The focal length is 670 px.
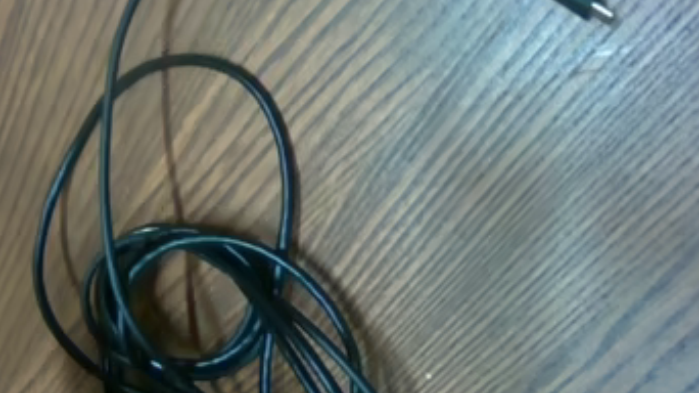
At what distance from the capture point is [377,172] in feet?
0.805

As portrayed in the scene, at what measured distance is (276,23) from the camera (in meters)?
0.252

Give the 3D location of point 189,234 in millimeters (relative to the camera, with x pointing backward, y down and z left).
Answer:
(-272, 16, 67)

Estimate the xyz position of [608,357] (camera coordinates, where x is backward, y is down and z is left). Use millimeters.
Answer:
(-223, 52, -84)

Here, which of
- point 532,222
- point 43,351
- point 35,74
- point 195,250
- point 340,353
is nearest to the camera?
point 532,222

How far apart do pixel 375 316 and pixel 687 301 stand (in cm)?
10.4

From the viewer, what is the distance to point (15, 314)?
34.2cm

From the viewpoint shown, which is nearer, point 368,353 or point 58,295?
point 368,353

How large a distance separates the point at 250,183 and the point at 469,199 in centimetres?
8.9

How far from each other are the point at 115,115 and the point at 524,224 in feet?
0.597

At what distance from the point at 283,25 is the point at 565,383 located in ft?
0.533

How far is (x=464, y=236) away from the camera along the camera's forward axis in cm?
23.6

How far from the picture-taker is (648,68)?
206 millimetres

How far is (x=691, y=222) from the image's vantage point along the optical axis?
0.208 meters

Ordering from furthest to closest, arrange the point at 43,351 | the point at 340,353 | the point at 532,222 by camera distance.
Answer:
the point at 43,351
the point at 340,353
the point at 532,222

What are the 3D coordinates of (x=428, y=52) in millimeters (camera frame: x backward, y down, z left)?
(-232, -49, -26)

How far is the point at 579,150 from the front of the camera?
217mm

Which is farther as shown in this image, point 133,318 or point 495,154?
point 133,318

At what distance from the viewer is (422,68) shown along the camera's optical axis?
0.233 meters

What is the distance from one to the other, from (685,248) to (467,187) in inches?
2.68

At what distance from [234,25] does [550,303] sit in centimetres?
15.6

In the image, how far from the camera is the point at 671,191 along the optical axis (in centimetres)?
20.8

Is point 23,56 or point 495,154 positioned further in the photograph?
point 23,56
